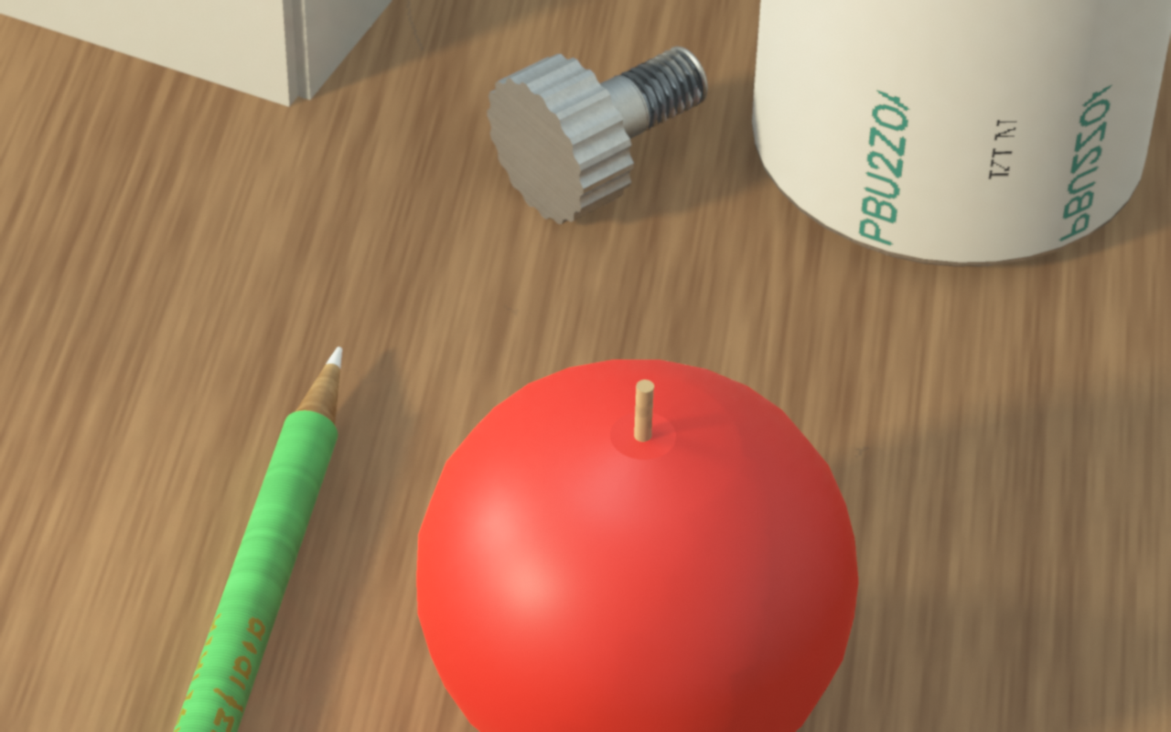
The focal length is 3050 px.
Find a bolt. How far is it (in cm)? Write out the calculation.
Position in the image: (584, 126)
Endpoints: (503, 166), (703, 70)
Size in pixels = √((703 − 503)² + (166 − 70)²) = 222 px
Real size ≈ 4.1 cm
Depth = focal length × real size / size in pixels = 3050 × 4.1 / 222 = 56.3 cm
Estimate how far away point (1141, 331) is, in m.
0.545
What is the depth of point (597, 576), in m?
0.430
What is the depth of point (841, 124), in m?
0.538
